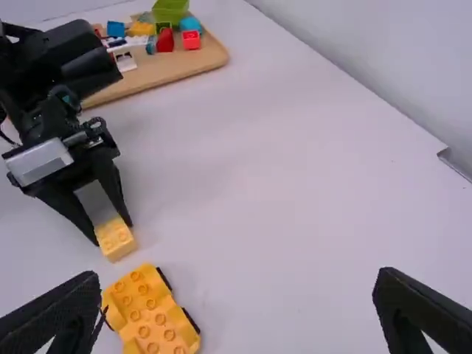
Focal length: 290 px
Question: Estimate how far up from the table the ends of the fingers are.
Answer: 0.196 m

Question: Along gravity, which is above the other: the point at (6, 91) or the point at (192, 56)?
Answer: the point at (6, 91)

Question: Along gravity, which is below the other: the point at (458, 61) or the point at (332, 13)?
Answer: the point at (332, 13)

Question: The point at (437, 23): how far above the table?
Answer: 0.116 m

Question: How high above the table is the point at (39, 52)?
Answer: 0.150 m

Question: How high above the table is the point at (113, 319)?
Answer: 0.026 m

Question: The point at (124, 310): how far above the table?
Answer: 0.021 m

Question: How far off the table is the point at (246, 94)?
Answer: 0.000 m

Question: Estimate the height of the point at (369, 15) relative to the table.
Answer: 0.088 m

